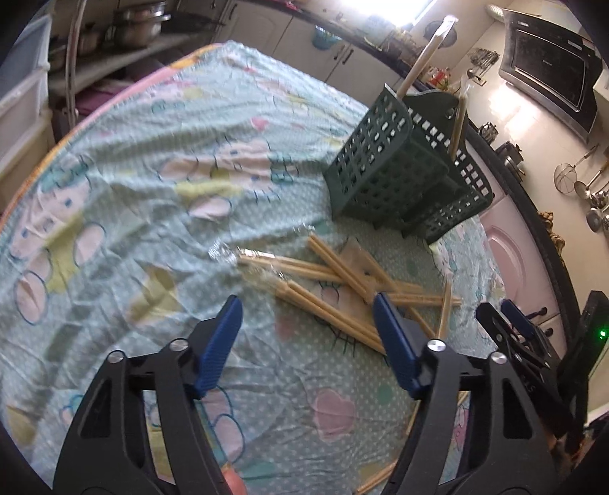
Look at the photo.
Question: Compared with the point at x=326, y=155, is the point at x=222, y=213 closer to the camera? Answer in JSON.
Answer: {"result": true}

Question: Which is the more faraway one, the point at x=249, y=339 or the point at x=225, y=386? Answer in JSON.
Answer: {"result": "point at x=249, y=339"}

Question: The point at x=225, y=208 is less than 20 cm from camera, true? Answer in JSON.
Answer: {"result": true}

Question: How far away from the viewer does the point at x=365, y=340 sit, in cm? Answer in JSON.
Answer: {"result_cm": 16.1}

Question: Checking: how far is the point at x=443, y=222 from my camera right now, in cm? Answer in JSON.
Answer: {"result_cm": 26.1}

Question: Give the 3D distance separating the point at x=225, y=386 and the point at x=326, y=155. Answer in cm. Answer in JSON.
Answer: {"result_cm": 25.2}

